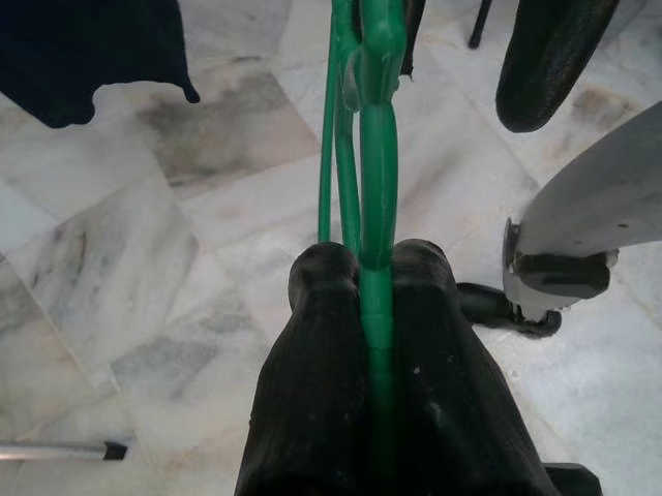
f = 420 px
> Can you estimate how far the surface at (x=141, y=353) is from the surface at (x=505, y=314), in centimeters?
63.5 centimeters
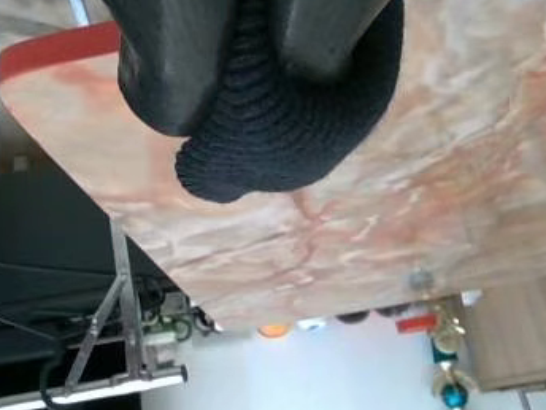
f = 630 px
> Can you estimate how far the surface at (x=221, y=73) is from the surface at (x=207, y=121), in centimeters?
0.9 centimeters
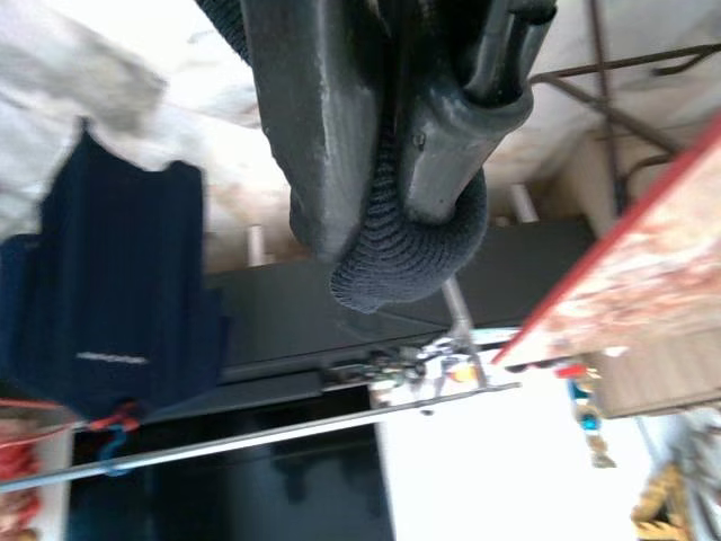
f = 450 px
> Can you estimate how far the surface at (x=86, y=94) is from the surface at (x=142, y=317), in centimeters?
55.9 centimeters
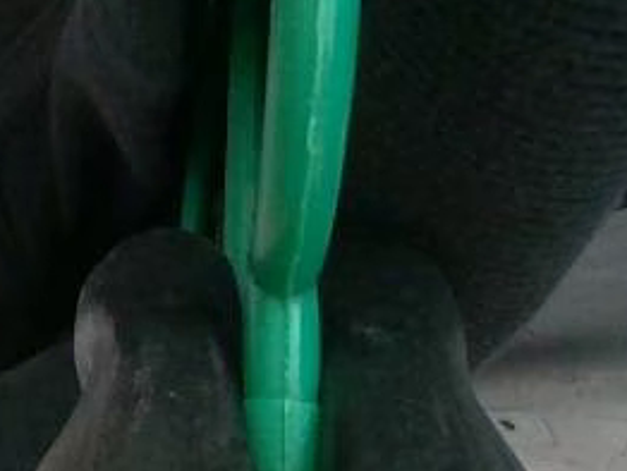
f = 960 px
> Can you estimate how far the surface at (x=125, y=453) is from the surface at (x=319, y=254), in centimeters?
2.0 centimeters
